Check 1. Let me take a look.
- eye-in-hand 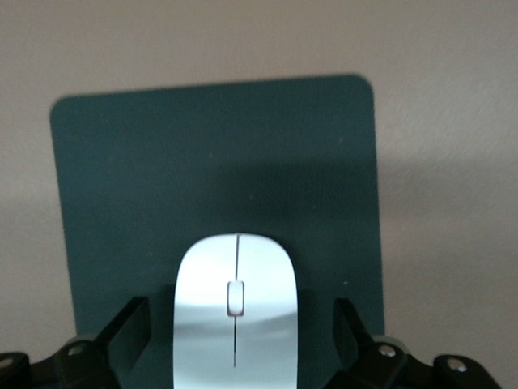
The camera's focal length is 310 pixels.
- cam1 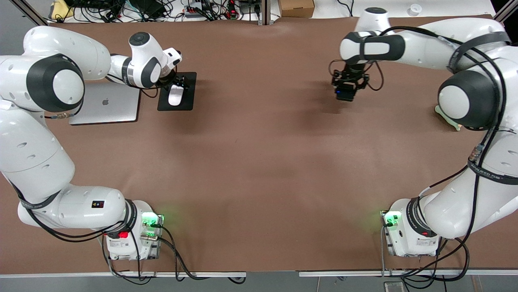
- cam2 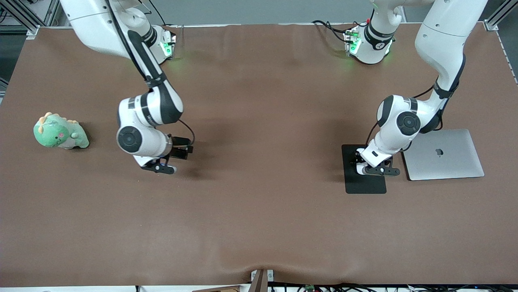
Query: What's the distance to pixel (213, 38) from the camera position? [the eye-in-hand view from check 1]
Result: 6.3 in
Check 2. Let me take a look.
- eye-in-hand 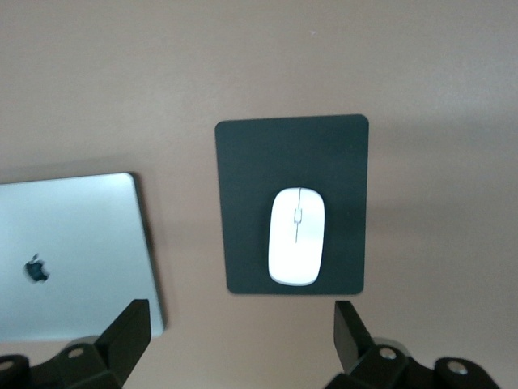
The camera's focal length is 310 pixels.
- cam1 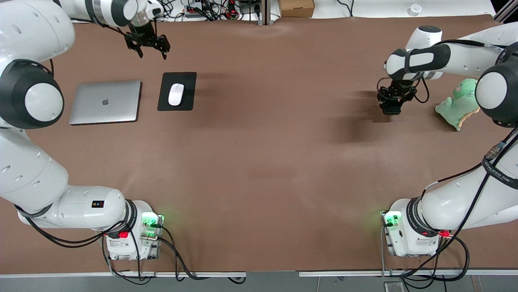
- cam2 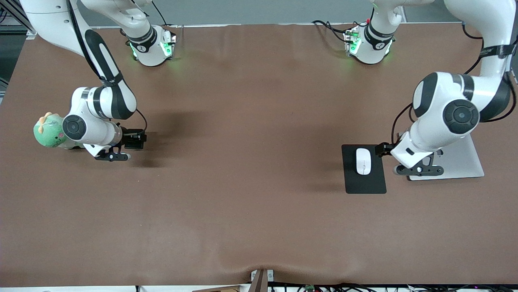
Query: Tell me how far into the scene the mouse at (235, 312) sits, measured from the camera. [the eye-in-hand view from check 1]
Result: 5.6 in
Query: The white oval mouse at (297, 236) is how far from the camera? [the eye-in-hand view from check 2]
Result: 13.3 in
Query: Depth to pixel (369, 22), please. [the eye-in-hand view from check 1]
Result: 6.3 in
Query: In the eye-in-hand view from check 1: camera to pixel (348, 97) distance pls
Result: 6.4 in
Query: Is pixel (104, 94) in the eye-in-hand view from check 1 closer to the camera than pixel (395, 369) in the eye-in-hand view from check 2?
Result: no
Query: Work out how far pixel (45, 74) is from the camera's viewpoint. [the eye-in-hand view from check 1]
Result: 6.2 in
